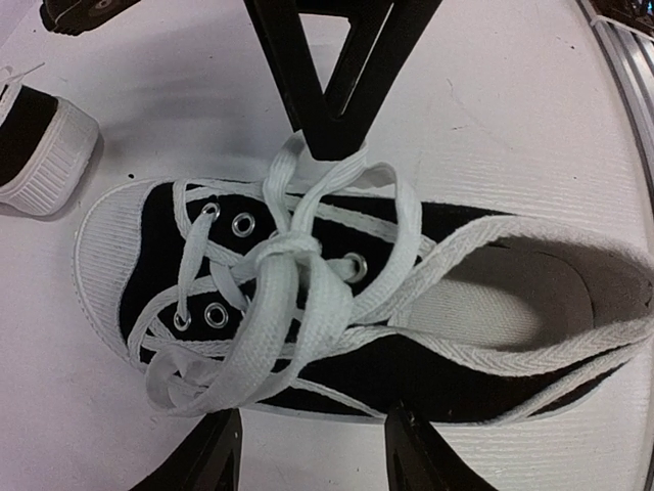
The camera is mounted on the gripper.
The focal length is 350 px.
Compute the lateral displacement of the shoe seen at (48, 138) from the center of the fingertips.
0.153m to the left
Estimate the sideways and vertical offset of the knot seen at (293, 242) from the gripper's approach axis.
0.007m to the left and 0.046m up
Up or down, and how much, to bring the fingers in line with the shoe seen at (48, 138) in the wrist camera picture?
0.074m up
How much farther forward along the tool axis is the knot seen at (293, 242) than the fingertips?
0.021m
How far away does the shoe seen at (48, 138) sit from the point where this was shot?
0.150m
